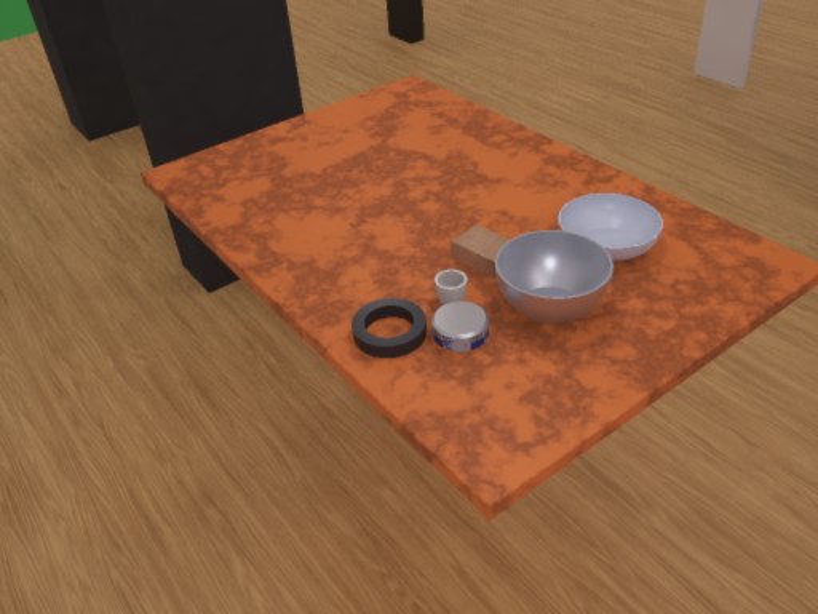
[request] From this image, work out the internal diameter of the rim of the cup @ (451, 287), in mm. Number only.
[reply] 42
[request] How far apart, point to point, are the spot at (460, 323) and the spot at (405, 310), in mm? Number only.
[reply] 102
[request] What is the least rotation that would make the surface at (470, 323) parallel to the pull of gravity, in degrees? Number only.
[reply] 89
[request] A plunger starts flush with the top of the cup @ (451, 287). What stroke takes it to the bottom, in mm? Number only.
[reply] 46
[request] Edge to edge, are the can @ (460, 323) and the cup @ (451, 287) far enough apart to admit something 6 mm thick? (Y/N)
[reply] Y.
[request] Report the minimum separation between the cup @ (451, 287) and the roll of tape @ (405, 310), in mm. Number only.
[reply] 37
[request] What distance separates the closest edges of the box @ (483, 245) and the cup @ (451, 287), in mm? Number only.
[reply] 67
